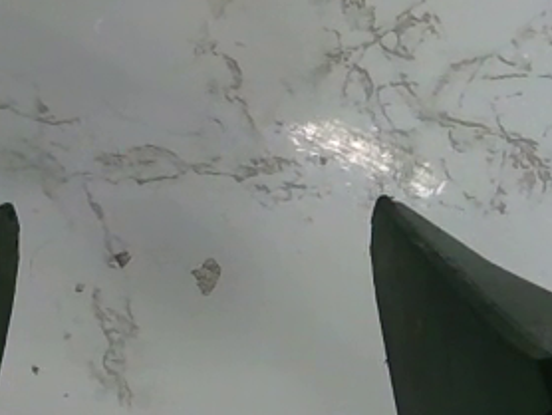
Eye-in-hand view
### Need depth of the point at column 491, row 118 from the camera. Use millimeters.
About 209 millimeters.

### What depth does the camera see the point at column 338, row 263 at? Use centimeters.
About 22.3 centimeters.

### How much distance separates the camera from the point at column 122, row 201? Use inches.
About 8.2 inches.

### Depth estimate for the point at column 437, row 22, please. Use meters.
About 0.196 meters.

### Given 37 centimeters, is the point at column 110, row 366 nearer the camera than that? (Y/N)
Y.

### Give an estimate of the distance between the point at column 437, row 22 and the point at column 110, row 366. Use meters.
About 0.133 meters.

